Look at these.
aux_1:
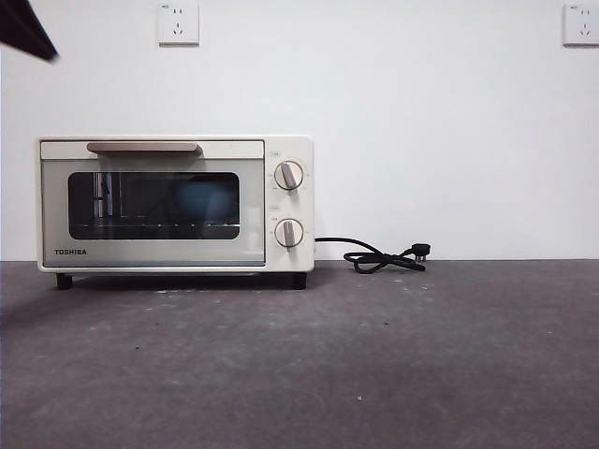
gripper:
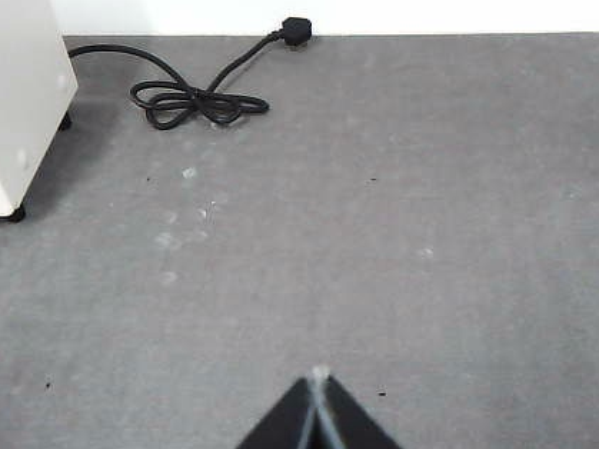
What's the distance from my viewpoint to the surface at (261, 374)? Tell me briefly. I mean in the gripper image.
477 millimeters or so.
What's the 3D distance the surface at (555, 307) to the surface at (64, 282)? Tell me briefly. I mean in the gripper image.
Best guess: 405 millimeters.
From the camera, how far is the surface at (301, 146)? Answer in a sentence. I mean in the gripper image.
It's about 675 millimeters away.
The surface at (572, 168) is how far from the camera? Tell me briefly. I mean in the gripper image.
635 millimeters, roughly.
